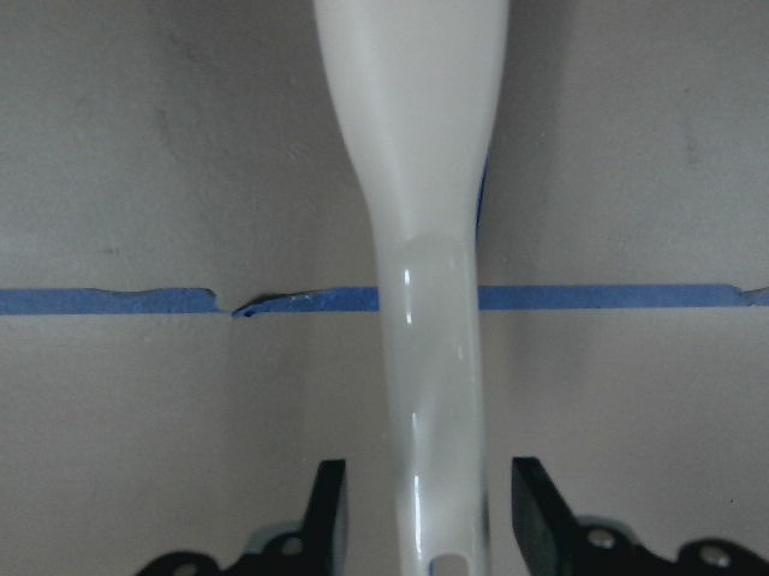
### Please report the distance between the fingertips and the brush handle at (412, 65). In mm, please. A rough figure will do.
114 millimeters.

